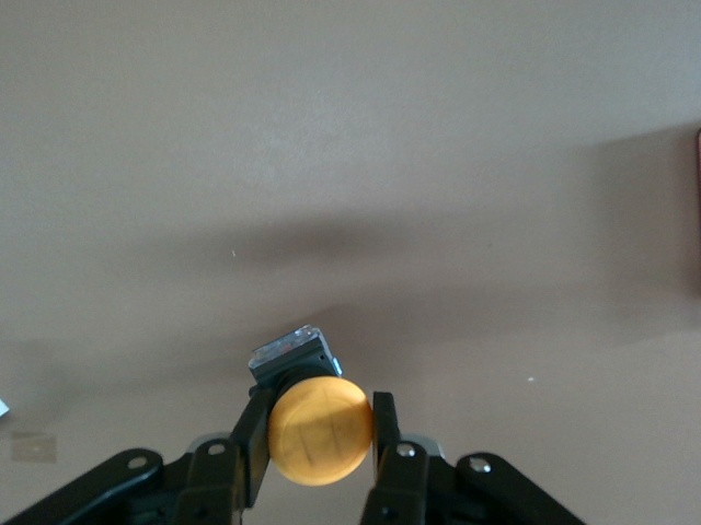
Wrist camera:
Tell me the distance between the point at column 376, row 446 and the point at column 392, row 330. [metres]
0.169 metres
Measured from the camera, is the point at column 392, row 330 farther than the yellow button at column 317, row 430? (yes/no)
Yes
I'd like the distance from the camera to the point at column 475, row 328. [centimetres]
29.9 centimetres
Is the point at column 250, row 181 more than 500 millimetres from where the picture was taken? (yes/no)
No
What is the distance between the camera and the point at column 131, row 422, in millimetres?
292 millimetres
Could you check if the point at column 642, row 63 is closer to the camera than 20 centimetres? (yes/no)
No
